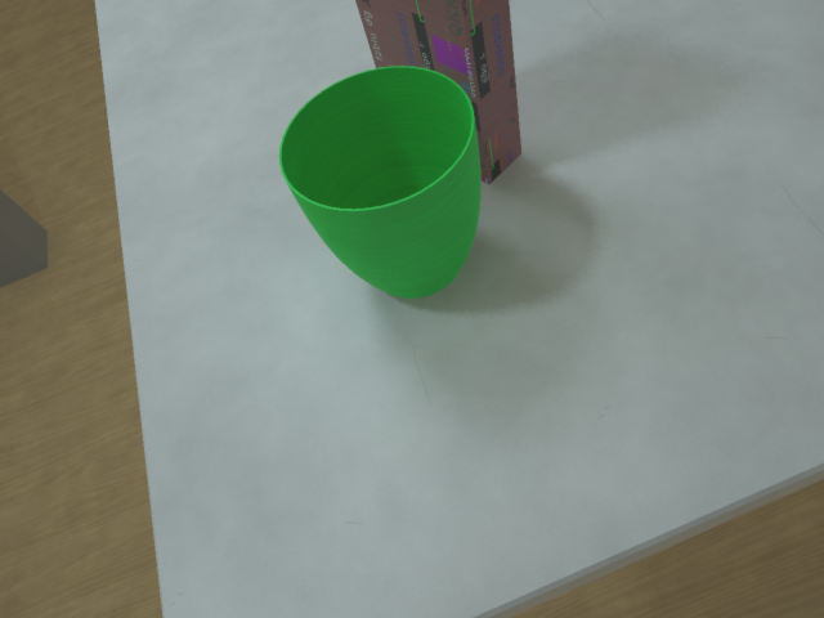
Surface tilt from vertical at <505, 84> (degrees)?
0
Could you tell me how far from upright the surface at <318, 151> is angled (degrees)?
3
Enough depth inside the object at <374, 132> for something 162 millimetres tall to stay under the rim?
no
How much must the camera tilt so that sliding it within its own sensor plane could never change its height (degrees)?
34
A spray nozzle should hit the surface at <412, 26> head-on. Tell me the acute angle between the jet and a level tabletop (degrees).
0
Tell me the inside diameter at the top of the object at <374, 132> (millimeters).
83
